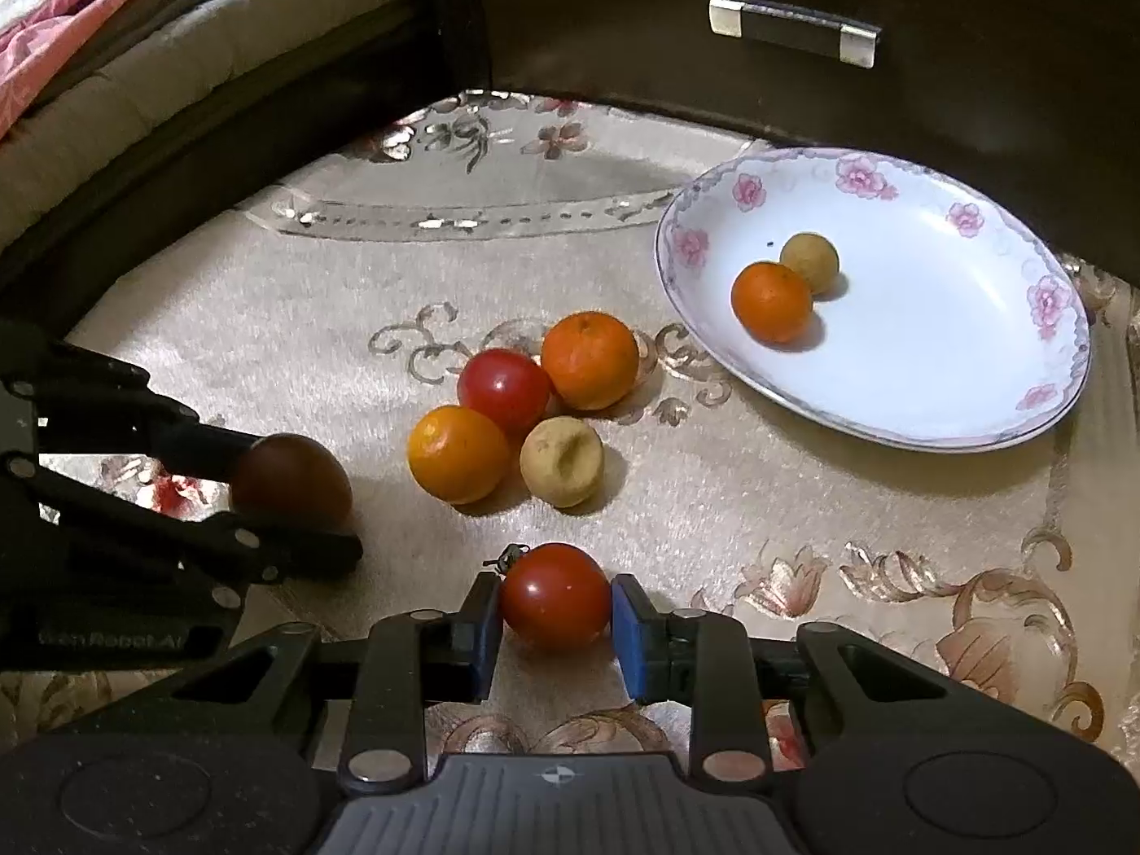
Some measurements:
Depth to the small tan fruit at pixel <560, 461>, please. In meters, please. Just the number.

0.185

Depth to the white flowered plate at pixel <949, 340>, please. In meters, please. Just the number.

0.206

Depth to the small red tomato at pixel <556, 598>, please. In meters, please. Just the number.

0.132

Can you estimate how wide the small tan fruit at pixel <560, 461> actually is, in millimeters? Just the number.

27

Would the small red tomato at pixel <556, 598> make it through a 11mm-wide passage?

no

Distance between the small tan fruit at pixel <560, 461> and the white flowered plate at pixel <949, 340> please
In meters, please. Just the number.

0.166

